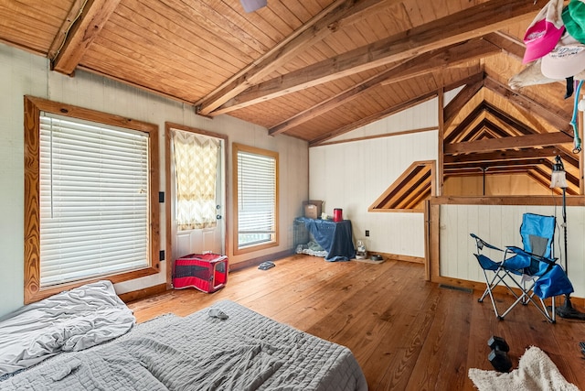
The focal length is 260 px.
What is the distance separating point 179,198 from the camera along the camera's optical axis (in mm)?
3420

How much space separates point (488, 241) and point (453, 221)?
0.42 meters

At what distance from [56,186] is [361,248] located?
4479 mm

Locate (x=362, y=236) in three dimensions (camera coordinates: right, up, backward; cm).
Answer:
(139, -82, -516)

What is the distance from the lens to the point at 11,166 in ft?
7.20

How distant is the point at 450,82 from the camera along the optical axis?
4.19 metres

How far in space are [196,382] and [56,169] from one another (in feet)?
8.25

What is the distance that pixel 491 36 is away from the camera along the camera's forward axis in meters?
3.00

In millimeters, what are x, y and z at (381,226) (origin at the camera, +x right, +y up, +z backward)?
(1701, -593, -4953)

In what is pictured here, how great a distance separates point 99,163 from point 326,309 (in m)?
2.82

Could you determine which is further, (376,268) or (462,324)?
(376,268)

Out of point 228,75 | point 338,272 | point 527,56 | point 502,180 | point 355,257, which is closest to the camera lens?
point 527,56

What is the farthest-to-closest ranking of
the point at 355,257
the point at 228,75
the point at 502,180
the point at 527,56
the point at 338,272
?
the point at 502,180 > the point at 355,257 > the point at 338,272 > the point at 228,75 > the point at 527,56

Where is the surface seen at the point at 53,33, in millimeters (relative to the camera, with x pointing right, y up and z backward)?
(-1966, 1331, -2135)

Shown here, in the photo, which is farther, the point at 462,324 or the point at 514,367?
the point at 462,324

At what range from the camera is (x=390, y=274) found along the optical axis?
3.88m

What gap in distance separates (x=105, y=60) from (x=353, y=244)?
458 cm

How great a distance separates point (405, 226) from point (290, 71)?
10.8 ft

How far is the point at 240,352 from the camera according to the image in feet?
4.17

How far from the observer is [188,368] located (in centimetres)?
115

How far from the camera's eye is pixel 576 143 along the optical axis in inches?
105

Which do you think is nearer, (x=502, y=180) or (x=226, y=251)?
(x=226, y=251)

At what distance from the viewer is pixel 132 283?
2.94 meters
